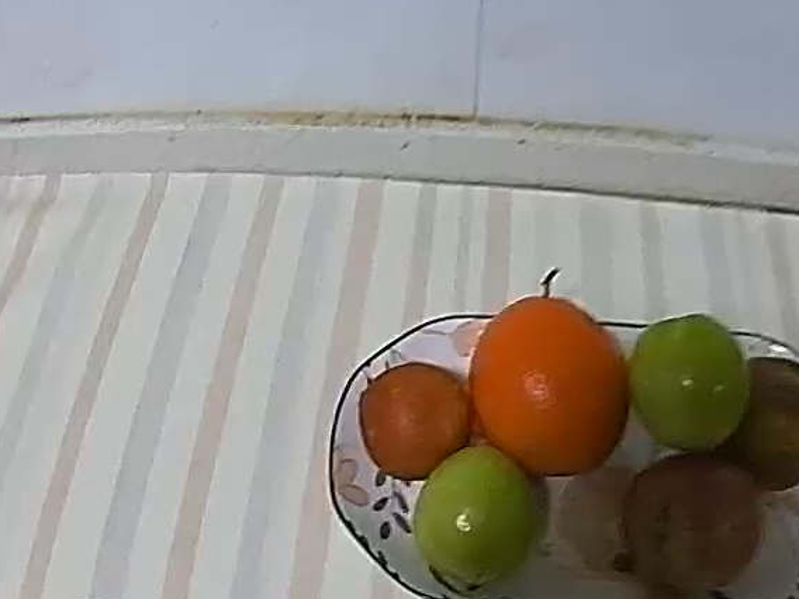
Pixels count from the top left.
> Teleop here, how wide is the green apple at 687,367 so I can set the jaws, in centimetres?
approximately 5 cm
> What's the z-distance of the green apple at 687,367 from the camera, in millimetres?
approximately 366 mm
